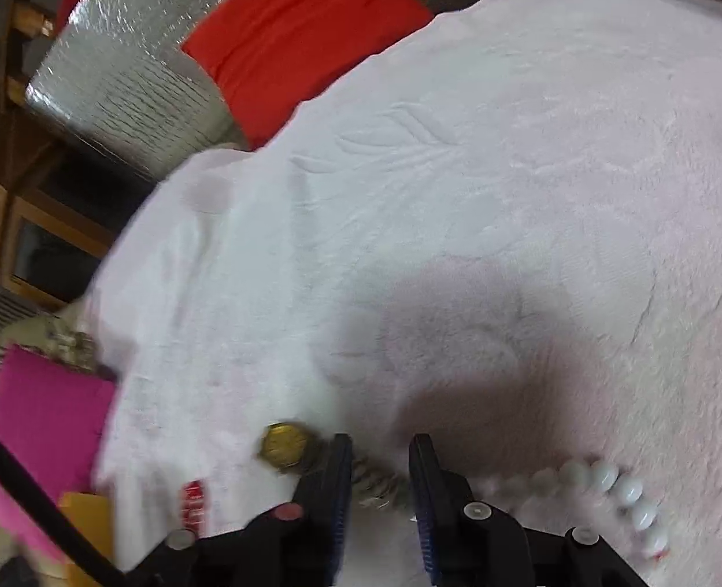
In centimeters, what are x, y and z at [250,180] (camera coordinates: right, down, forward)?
(-13.8, -14.5, 41.8)

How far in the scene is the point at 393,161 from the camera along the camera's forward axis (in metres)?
0.22

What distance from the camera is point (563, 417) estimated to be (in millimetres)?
93

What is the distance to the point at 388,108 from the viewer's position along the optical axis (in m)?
0.27

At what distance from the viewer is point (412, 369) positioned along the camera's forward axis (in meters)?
0.14

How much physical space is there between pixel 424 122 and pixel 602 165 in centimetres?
12.9

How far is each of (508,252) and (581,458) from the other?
8.2cm

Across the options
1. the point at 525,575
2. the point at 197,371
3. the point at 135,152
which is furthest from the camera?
the point at 135,152

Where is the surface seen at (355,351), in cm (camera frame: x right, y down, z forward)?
(-0.3, 2.6, 15.7)

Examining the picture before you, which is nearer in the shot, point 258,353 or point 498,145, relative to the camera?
point 498,145

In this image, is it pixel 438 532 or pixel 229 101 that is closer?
pixel 438 532

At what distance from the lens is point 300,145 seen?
355mm

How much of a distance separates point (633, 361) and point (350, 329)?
12.0cm

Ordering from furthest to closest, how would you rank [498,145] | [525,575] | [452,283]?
1. [498,145]
2. [452,283]
3. [525,575]

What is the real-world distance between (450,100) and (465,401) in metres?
0.20

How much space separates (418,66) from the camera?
29.1 centimetres

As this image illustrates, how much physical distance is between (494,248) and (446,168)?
0.219ft

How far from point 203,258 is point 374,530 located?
1.139ft

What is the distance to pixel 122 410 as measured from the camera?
38.4 centimetres

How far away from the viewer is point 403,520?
0.354 feet

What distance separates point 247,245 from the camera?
0.31 meters

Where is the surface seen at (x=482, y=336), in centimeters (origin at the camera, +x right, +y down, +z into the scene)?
(4.4, 1.5, 12.4)
